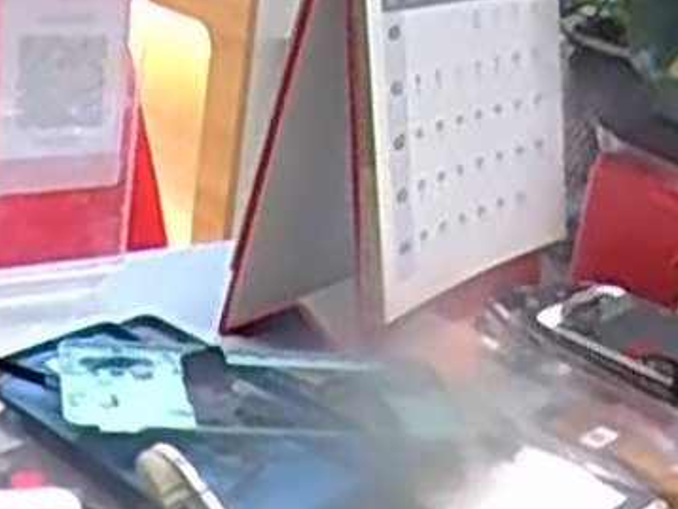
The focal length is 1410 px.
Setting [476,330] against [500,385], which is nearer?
[500,385]

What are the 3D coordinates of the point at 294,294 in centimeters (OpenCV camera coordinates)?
(-2.2, 1.9, 68.6)

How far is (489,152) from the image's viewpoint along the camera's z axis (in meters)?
0.743

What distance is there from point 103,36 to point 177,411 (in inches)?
7.68

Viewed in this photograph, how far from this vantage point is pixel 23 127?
637 mm

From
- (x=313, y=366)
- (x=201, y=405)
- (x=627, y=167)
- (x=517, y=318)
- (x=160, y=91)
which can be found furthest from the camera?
(x=160, y=91)

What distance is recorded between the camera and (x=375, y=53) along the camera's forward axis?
2.118ft

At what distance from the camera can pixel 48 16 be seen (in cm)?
63.5

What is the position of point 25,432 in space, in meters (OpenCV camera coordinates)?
(-0.124, 0.071, 0.558)

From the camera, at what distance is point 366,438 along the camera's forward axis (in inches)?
22.52

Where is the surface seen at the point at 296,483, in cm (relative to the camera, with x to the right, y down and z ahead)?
(-1.6, 8.8, 54.0)

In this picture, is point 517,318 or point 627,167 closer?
point 517,318

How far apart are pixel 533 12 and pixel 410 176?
0.504ft

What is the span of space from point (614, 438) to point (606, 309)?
12.3 centimetres

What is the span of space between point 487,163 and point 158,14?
179.2cm

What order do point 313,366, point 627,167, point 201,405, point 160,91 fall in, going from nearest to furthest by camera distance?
point 201,405 < point 313,366 < point 627,167 < point 160,91

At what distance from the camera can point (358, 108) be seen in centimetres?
64.6

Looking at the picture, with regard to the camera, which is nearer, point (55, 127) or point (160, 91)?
point (55, 127)

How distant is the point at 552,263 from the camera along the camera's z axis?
0.865m

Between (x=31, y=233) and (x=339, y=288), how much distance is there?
17.5 centimetres

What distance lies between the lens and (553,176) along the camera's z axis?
2.648ft

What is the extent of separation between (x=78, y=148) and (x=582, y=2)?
34.4 centimetres

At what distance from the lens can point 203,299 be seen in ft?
2.315
